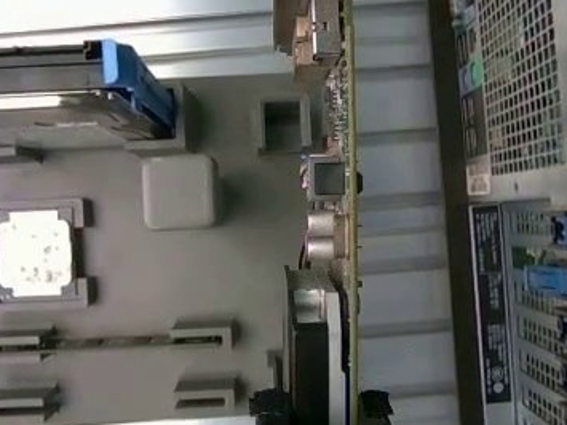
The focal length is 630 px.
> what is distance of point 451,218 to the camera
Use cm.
approx. 37.6 centimetres
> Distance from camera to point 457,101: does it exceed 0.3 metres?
yes
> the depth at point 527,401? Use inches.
approx. 14.1 inches
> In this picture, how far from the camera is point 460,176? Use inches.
approx. 14.8 inches
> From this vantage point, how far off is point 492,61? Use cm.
approx. 32.1 centimetres
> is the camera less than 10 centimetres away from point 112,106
no
